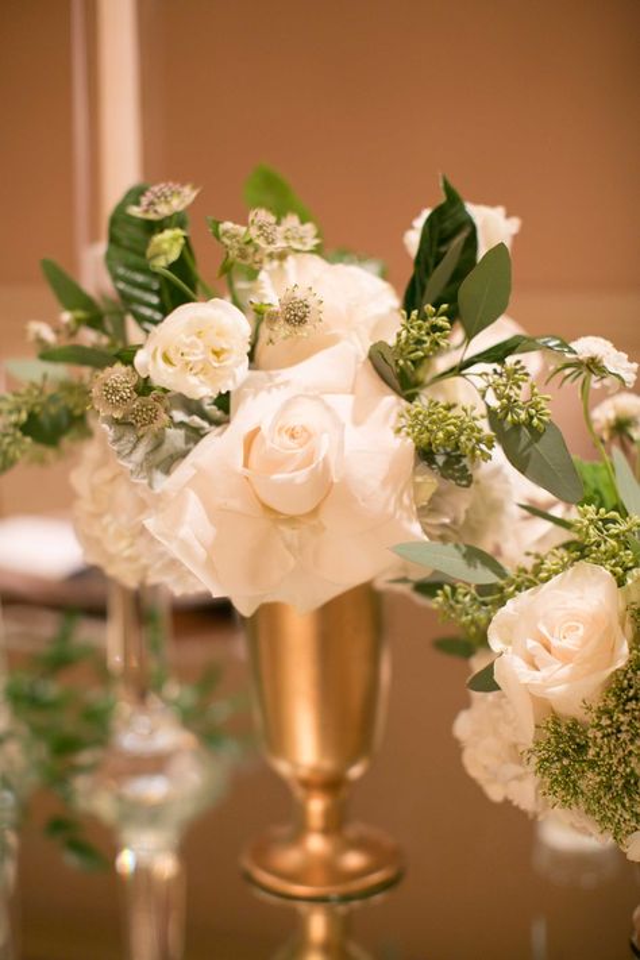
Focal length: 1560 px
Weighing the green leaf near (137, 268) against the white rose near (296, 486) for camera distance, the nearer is the white rose.
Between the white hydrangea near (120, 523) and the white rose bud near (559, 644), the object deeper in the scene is the white hydrangea.
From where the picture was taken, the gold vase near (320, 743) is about 872 mm away.
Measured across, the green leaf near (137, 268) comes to 45 mm.
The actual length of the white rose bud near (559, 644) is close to 82 mm.
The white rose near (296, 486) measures 124 mm across.
